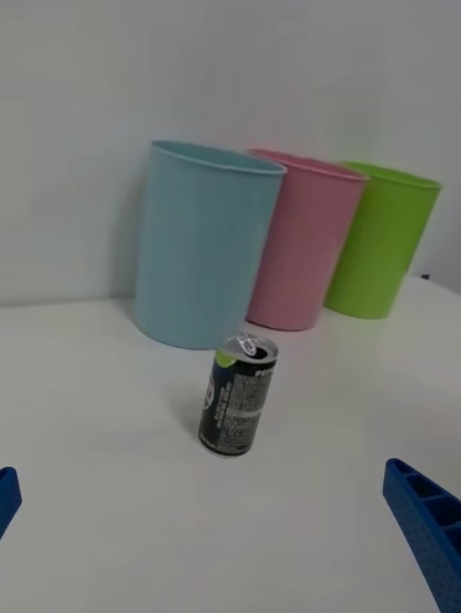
As far as I can tell, the spot at pixel (x=221, y=73) is 25.5 inches from the camera.
The camera's distance to the spot at pixel (x=268, y=403) is greater than its distance to the spot at pixel (x=56, y=458) by 5.5 inches.
Checking the spot at pixel (x=431, y=258) against the spot at pixel (x=118, y=435), the farther from the camera turns out to be the spot at pixel (x=431, y=258).
The estimated depth of the spot at pixel (x=143, y=572) from the camera is 12.1 inches.
The depth of the spot at pixel (x=386, y=436) is 20.2 inches.
